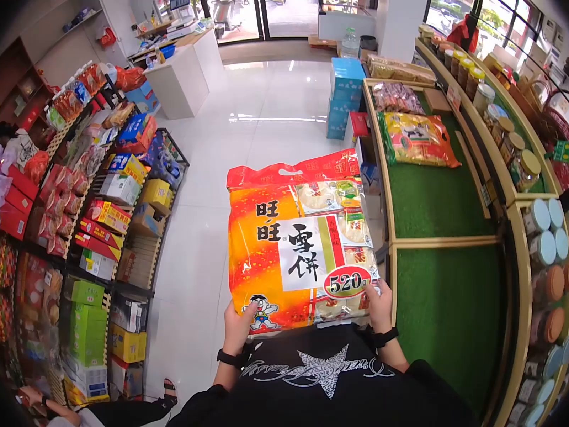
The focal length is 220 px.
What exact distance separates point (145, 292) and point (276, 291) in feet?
4.82

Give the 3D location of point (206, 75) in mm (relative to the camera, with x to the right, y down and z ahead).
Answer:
(-958, -1679, 2157)

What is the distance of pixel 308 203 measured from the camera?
0.49 meters

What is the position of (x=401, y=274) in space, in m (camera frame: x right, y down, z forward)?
(0.468, 0.246, 0.761)

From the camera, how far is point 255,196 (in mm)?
497

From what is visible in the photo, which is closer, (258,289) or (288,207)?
(258,289)

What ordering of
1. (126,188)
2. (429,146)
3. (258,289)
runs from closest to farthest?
(258,289)
(429,146)
(126,188)

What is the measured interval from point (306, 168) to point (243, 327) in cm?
41.1

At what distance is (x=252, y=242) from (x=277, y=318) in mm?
164

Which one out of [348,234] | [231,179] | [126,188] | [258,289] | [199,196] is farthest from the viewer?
[199,196]

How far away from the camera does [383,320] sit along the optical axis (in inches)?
15.24

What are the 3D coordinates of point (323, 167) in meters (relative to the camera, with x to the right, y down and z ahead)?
(0.102, -0.120, 0.559)

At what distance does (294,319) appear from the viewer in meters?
0.40

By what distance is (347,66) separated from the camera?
1402 millimetres

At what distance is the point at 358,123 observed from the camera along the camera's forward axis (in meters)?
1.42

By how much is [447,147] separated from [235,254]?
3.896 ft

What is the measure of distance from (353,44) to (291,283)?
2848mm

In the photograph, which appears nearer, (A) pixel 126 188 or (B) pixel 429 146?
(B) pixel 429 146

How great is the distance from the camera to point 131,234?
62.63 inches

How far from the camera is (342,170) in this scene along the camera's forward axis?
0.55 meters

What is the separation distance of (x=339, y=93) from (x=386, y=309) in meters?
1.53

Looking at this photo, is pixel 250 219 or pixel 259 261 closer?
pixel 259 261

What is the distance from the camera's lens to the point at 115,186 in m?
1.09
